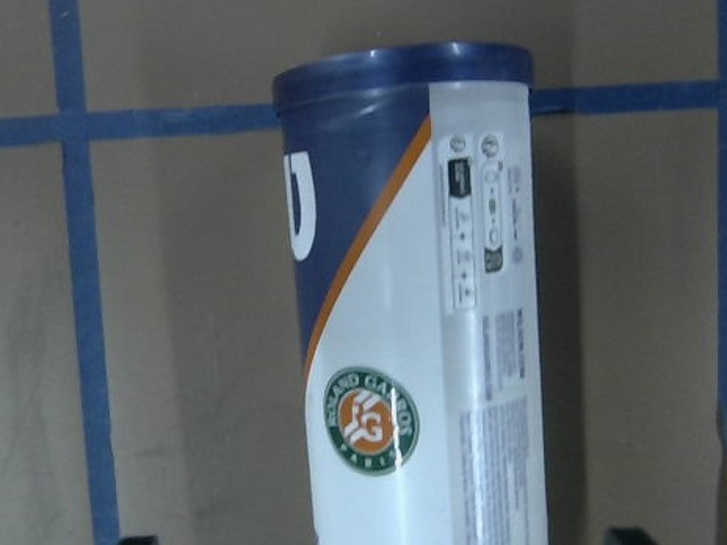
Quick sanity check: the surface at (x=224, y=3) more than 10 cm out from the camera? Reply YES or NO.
YES.
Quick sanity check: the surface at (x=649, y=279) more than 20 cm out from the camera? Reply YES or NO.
YES.
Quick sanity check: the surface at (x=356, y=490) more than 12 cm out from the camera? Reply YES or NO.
YES.
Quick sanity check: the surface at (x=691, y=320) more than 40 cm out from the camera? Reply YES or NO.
NO.
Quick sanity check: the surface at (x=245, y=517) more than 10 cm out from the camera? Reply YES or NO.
YES.
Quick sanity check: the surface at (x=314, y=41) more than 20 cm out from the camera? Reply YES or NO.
YES.
